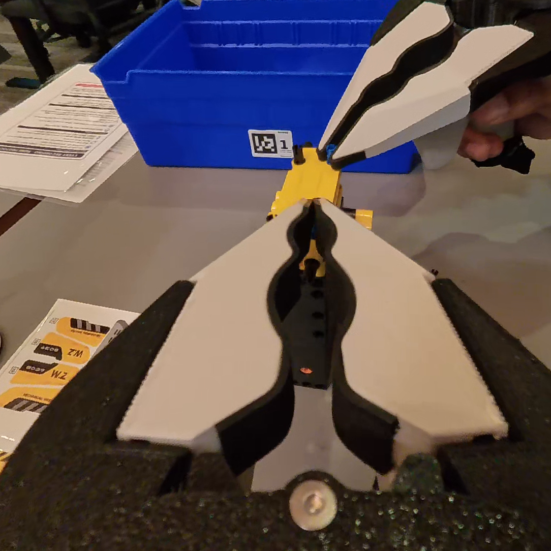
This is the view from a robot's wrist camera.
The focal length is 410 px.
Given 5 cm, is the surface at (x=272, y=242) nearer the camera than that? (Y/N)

N

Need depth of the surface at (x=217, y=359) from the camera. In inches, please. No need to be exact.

about 3 in

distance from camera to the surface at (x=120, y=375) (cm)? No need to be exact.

about 8 cm

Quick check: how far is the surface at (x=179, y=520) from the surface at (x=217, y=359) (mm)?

about 29 mm

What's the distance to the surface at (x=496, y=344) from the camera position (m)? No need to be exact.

about 0.08 m

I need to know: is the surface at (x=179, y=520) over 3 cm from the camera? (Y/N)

Y

